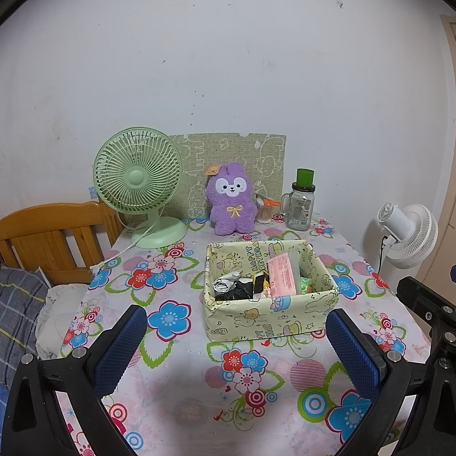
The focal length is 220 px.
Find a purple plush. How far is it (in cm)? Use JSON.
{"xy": [232, 200], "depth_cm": 59.7}
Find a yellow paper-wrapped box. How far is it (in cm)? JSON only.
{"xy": [268, 316], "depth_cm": 28.4}
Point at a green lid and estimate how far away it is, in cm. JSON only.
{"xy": [304, 178], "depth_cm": 57.5}
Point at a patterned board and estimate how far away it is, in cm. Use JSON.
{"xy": [233, 154], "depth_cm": 64.0}
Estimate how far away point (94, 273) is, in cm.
45.2
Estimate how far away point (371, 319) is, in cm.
34.1
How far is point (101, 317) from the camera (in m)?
0.345
